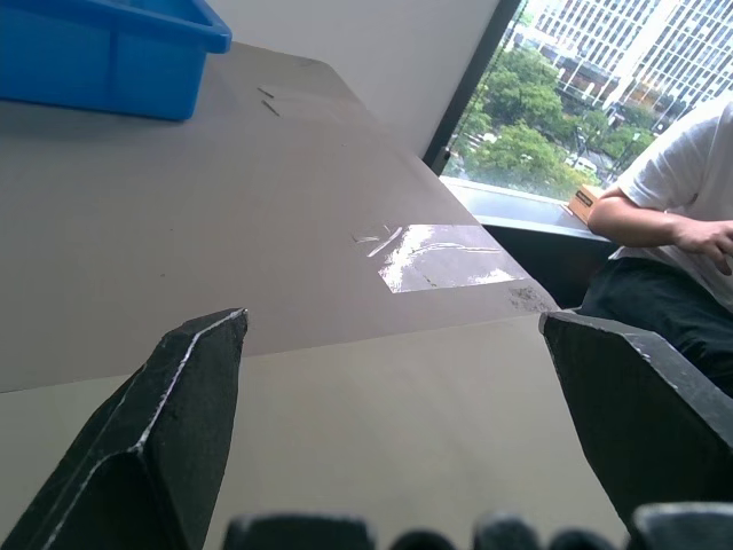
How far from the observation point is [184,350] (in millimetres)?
72

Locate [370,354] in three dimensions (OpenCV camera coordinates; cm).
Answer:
(0.4, 3.6, 20.8)

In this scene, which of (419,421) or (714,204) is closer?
(419,421)

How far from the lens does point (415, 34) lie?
0.847 meters

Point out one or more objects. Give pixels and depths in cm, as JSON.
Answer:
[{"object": "seated person", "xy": [676, 241], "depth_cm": 82.4}]

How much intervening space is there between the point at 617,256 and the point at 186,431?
1.002 metres

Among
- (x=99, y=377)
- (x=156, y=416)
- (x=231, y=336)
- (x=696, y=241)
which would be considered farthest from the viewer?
(x=696, y=241)

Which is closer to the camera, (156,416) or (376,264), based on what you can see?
(156,416)

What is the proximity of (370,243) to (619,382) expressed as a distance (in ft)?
0.736

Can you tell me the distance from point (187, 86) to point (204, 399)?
286 millimetres

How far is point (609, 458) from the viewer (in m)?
0.077

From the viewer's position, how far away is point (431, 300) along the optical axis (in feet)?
0.874

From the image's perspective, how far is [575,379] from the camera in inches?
3.45

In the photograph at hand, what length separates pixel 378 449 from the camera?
0.167 m

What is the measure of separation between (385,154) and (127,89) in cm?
23.1

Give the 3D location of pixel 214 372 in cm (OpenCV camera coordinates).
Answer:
(-2.6, 1.7, 8.0)

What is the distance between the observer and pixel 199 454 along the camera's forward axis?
2.83 inches

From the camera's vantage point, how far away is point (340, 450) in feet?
0.525
